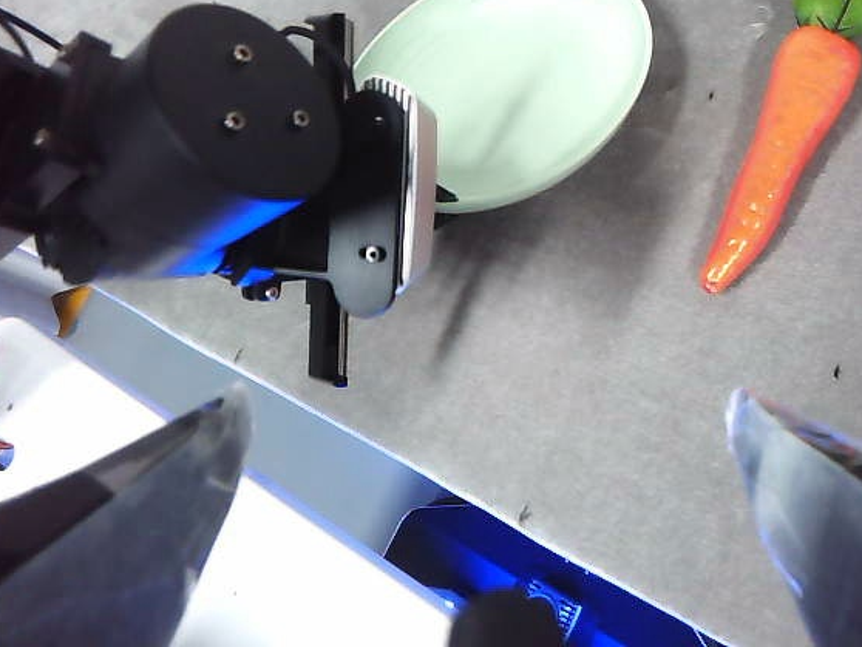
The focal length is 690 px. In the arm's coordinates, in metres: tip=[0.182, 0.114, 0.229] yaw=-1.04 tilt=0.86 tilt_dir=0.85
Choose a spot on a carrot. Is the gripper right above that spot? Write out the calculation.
Carrot: at (777, 155)
Where the gripper would land: (653, 523)
Gap right in the image ≈ 0.078 m
Gap up in the image ≈ 0.161 m
Image right, in the arm's axes = (cos(yaw), sin(yaw)) = (cos(-1.04), sin(-1.04)) = (0.506, -0.862)
Image up, in the arm's axes = (-sin(yaw), cos(yaw)) = (0.862, 0.506)
Move = gap right × image right + gap up × image up = 0.078 × (0.506, -0.862) + 0.161 × (0.862, 0.506) = (0.178, 0.014) m
New position = tip + move = (0.182, 0.114) + (0.178, 0.014) = (0.360, 0.128) m
Length of the move = √(0.178² + 0.014²) = 0.179 m
Lined up (within 0.02 m)? 0.179 ≥ 0.02, so no
